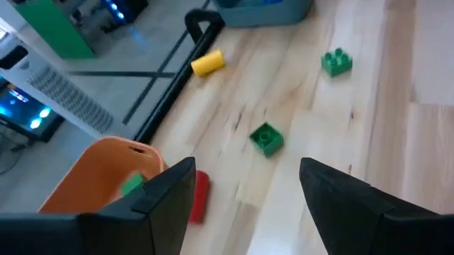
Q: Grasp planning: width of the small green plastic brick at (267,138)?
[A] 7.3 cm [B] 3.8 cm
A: [B] 3.8 cm
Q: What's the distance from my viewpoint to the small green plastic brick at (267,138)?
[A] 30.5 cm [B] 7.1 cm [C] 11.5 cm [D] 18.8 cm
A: [A] 30.5 cm
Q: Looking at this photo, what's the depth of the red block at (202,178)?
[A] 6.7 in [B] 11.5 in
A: [B] 11.5 in
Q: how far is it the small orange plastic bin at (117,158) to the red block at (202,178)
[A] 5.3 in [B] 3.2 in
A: [A] 5.3 in
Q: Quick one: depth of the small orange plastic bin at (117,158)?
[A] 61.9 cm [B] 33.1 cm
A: [B] 33.1 cm
